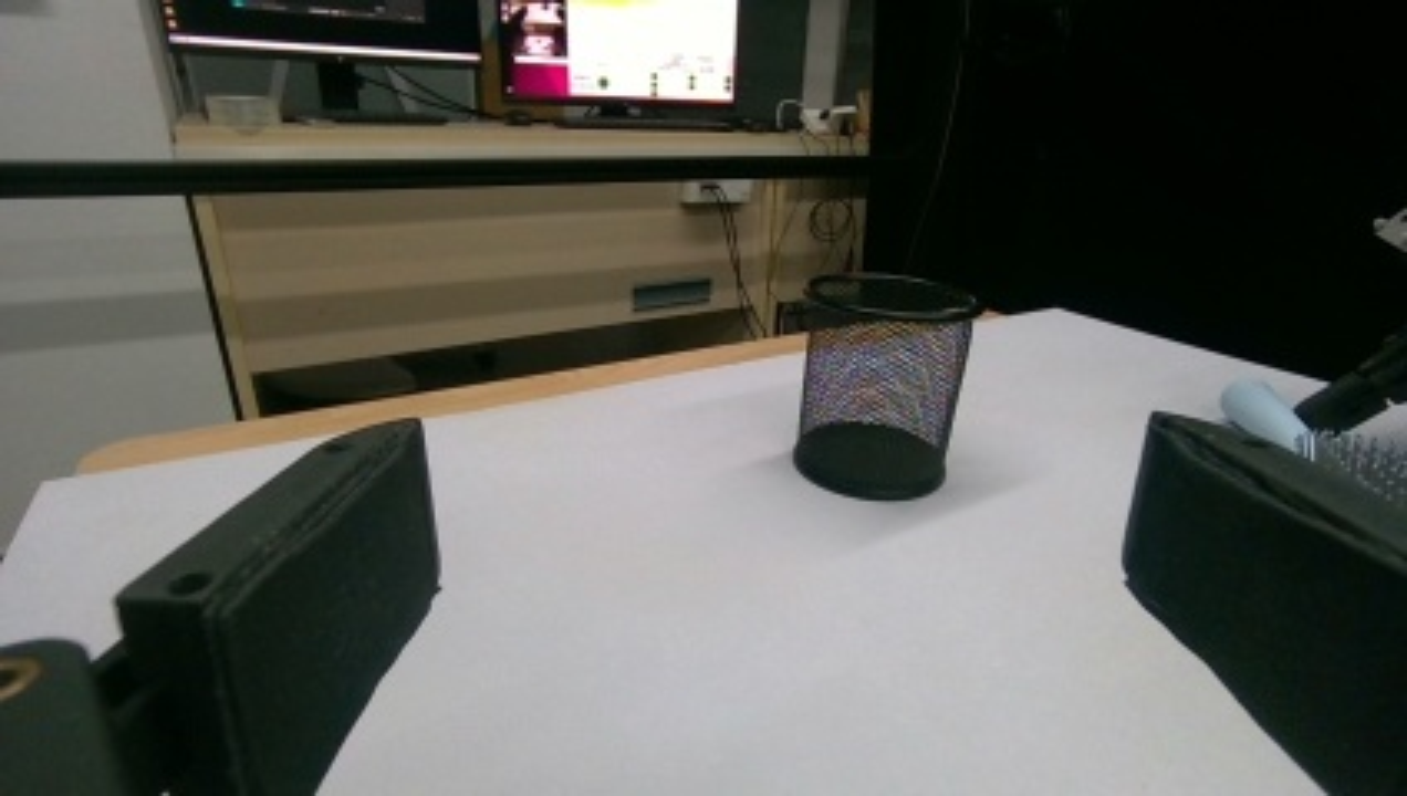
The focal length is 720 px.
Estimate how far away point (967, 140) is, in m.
1.269
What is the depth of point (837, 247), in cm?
183.1
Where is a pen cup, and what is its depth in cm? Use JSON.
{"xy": [884, 386], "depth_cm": 34.8}
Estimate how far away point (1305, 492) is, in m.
0.071
